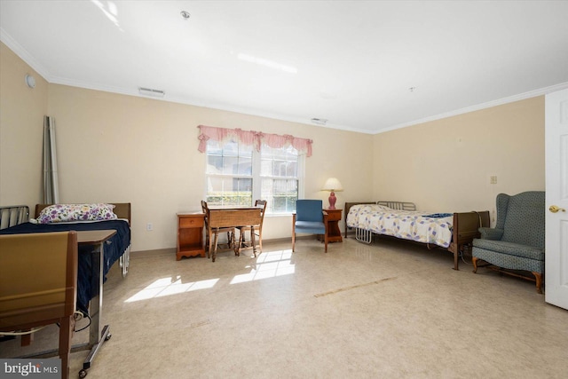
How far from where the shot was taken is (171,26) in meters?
2.01

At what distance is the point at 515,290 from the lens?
2.46m

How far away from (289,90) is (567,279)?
353 centimetres

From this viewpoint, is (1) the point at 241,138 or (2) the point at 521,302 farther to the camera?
(1) the point at 241,138

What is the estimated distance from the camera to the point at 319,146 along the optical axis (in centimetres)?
486

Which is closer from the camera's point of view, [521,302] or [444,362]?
[444,362]

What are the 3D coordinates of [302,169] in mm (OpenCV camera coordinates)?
(374, -419, 4723)

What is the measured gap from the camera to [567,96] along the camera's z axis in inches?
80.2

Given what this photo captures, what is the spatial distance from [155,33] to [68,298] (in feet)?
7.25

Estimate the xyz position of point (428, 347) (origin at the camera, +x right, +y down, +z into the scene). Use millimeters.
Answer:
(963, 1055, 1534)

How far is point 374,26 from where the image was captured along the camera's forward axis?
6.48 ft

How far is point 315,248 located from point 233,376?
290 cm

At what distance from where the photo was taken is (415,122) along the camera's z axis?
4586 millimetres

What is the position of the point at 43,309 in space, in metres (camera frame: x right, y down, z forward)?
(-1.09, 0.55, 1.05)

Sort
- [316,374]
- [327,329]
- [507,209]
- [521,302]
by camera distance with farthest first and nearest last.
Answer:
1. [507,209]
2. [521,302]
3. [327,329]
4. [316,374]

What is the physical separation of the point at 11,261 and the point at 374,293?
2597 millimetres

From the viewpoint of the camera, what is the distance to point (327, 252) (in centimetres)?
385

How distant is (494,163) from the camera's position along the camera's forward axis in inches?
138

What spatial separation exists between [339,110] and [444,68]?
1.72 meters

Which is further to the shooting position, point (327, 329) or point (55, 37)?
point (55, 37)

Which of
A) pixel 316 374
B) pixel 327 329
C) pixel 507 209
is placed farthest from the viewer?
pixel 507 209

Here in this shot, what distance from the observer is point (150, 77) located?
2.99 meters

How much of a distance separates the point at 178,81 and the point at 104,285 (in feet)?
8.55
